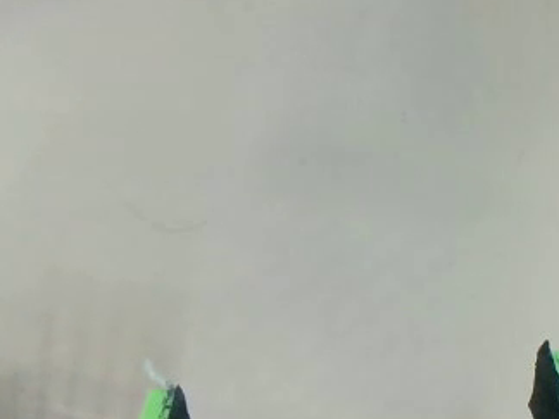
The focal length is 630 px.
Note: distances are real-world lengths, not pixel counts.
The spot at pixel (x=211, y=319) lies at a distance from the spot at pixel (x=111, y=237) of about 61 mm.
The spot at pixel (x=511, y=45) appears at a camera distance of 270 mm.
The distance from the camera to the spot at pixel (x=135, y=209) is 289 mm.
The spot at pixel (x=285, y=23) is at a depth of 283 mm.
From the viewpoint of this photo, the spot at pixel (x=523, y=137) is 268 mm away.
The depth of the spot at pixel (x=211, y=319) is 282 mm.
